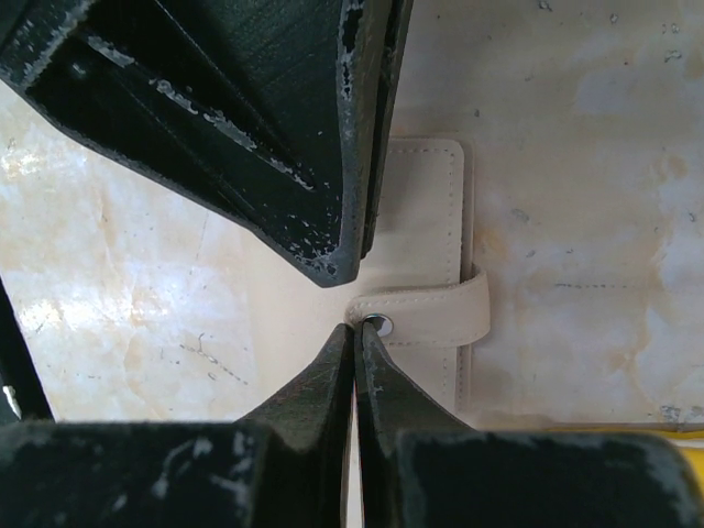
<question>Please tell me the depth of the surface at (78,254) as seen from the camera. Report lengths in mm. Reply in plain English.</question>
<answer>199 millimeters from the camera.</answer>
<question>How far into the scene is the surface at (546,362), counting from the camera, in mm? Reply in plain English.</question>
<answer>It's about 162 millimeters away.</answer>
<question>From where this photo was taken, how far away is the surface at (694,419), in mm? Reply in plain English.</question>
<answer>Looks like 155 millimeters.</answer>
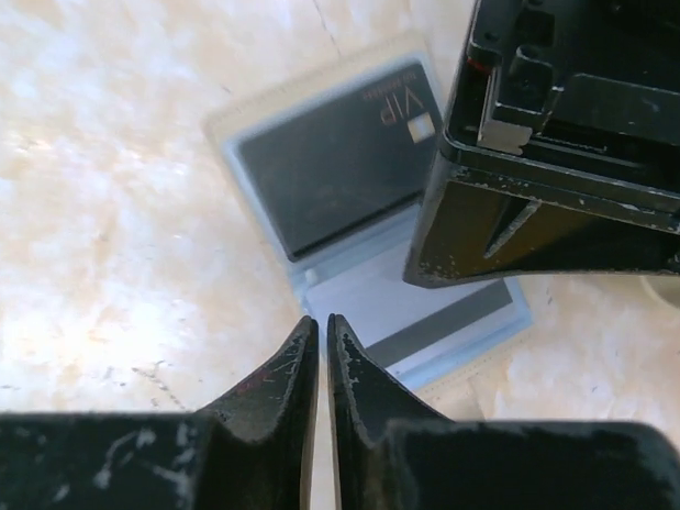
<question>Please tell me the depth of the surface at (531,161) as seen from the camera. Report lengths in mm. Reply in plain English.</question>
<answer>93 millimeters from the camera.</answer>
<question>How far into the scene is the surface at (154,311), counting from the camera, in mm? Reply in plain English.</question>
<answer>It's about 208 millimeters away.</answer>
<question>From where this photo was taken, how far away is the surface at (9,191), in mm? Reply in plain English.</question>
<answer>Looks like 195 millimeters.</answer>
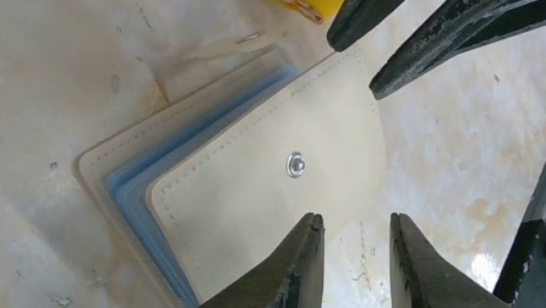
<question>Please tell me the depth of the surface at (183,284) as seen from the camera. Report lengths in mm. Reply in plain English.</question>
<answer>169 millimeters from the camera.</answer>
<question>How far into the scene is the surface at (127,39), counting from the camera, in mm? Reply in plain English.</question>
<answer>It's about 194 millimeters away.</answer>
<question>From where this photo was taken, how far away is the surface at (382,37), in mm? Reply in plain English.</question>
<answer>Looks like 287 millimeters.</answer>
